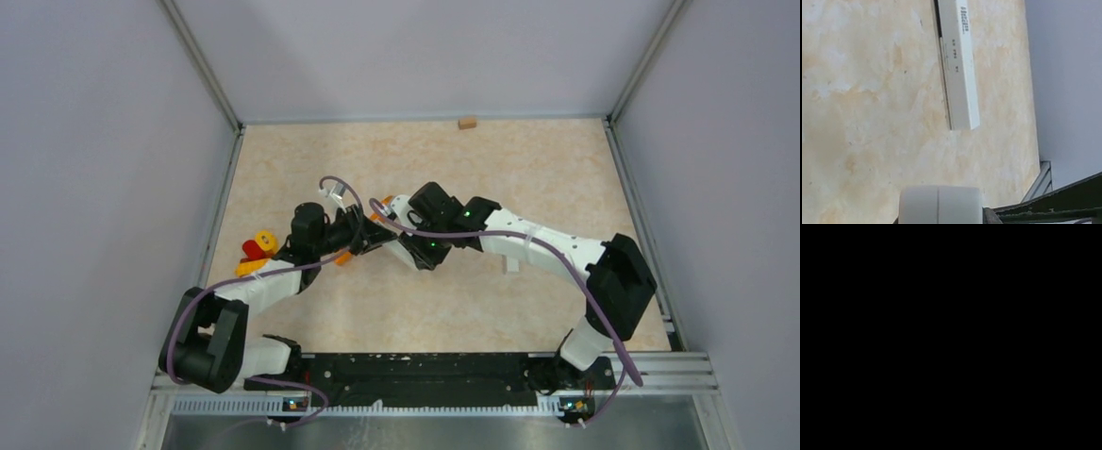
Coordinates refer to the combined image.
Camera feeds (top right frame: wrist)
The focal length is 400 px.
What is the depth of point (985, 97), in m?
0.53
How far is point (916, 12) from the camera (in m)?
0.38
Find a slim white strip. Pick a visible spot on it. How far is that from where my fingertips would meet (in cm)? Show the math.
Where the fingertips would meet: at (949, 216), depth ≈ 14.9 cm
Slim white strip: at (959, 54), depth ≈ 41.4 cm
Forward = object depth - fingertip depth = 41.4 - 14.9 = 26.5 cm
Right of the fingertips ≈ 1.0 cm
Down from the fingertips ≈ -13.4 cm
Distance = √(forward² + right² + down²) = √(26.5² + 1.0² + (-13.4)²) = 29.7 cm
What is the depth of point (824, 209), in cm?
27.5
